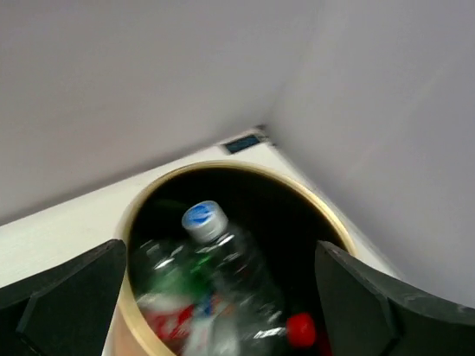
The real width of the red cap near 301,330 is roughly 28 mm.
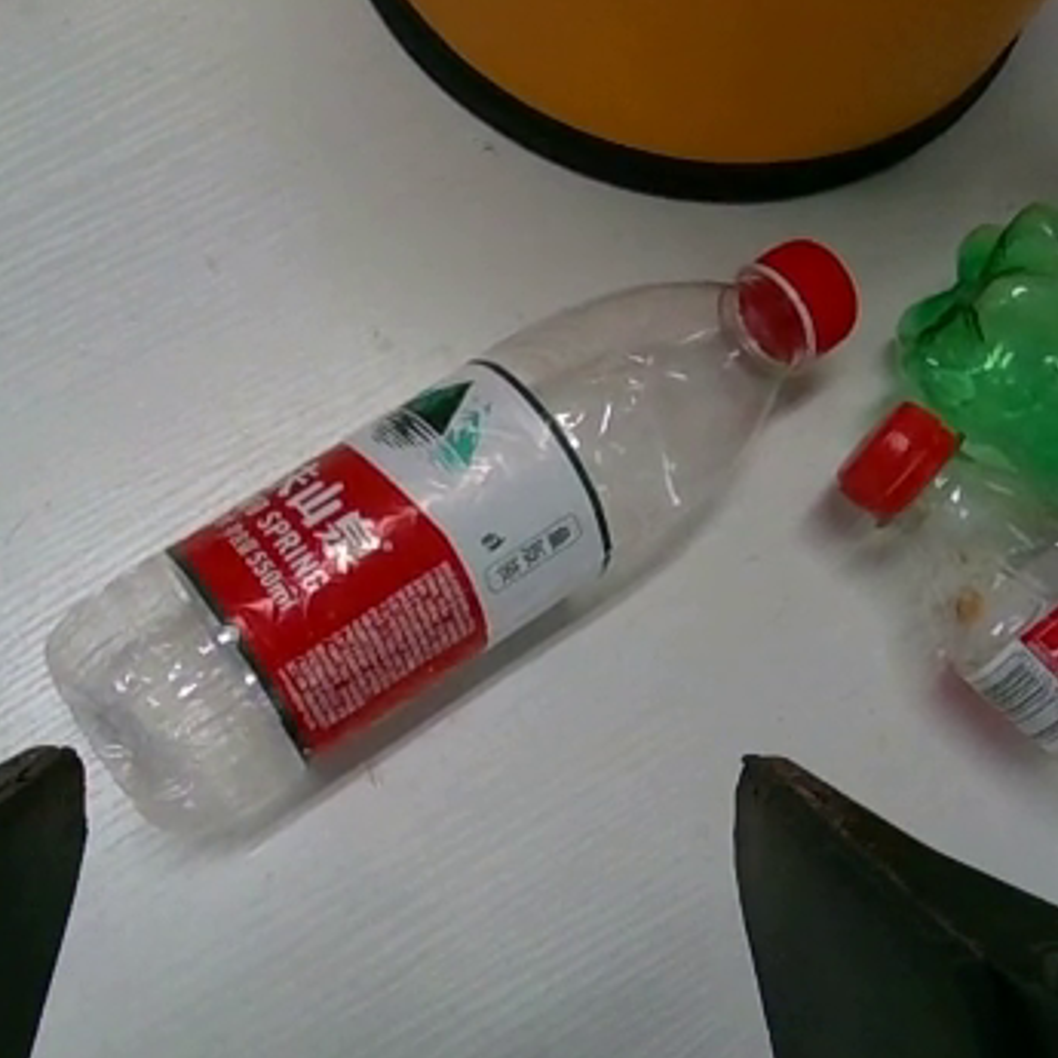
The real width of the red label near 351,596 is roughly 51 mm.
